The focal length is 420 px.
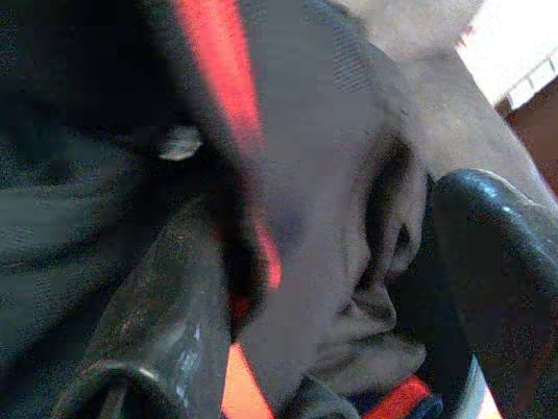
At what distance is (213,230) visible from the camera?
0.231ft

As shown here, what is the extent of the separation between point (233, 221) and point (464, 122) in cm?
91.1

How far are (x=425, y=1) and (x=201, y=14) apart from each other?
3.267ft

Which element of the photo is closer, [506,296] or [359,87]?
[506,296]

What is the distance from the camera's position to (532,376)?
63 millimetres

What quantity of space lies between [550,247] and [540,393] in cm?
2.3

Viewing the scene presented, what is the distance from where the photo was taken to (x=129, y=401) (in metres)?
0.055

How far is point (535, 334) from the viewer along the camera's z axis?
0.063 meters

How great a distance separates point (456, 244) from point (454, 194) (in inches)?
0.41

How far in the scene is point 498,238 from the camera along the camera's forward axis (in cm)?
8.0

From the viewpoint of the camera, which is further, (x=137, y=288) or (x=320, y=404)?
(x=320, y=404)

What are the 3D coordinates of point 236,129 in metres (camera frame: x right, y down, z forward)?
(-0.007, -0.013, 0.070)

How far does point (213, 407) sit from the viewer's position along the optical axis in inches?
2.44

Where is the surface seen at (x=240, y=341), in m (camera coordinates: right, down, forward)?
(-0.008, 0.028, 0.091)

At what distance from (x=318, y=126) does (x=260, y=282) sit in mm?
42

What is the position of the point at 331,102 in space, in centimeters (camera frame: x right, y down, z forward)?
(1.3, -2.6, 10.4)

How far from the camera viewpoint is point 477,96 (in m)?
0.954

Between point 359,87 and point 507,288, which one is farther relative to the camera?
point 359,87

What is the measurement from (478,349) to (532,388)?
0.47 inches

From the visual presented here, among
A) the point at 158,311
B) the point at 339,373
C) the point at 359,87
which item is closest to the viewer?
the point at 158,311

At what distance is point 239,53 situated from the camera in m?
0.067

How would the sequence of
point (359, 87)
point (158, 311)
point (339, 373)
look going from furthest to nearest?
point (339, 373), point (359, 87), point (158, 311)

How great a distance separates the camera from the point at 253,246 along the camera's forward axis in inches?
2.93
